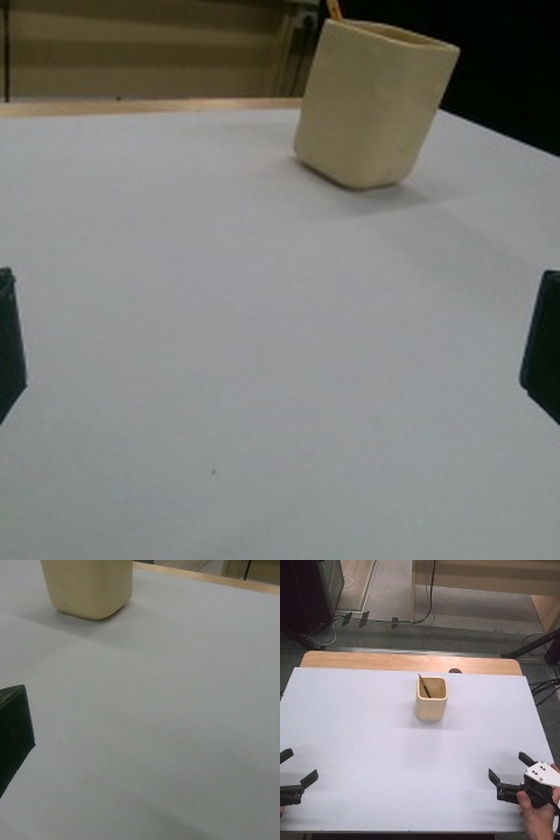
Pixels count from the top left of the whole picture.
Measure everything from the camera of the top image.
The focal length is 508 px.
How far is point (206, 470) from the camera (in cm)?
17.7
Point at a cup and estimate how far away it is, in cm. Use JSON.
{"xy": [371, 103], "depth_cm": 35.8}
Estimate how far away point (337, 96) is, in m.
0.376
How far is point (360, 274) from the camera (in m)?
0.301
